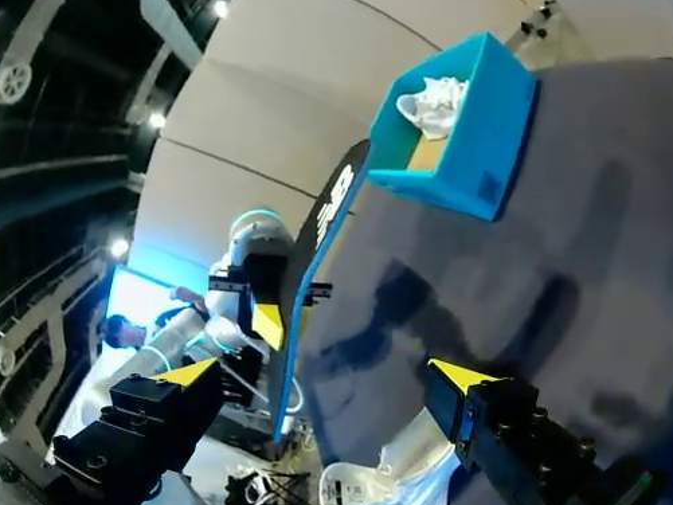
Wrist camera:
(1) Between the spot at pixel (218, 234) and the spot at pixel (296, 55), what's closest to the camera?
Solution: That would be the spot at pixel (296, 55).
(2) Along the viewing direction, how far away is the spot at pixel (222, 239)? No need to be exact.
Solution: That's 1.9 meters.
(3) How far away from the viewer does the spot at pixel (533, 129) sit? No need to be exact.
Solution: Approximately 0.4 meters.
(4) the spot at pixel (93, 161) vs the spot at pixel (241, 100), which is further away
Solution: The spot at pixel (93, 161) is more distant.
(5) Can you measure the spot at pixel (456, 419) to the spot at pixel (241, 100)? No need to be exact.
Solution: roughly 2.0 meters
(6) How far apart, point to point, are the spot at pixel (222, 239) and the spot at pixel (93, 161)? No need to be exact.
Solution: My estimate is 3.9 meters.
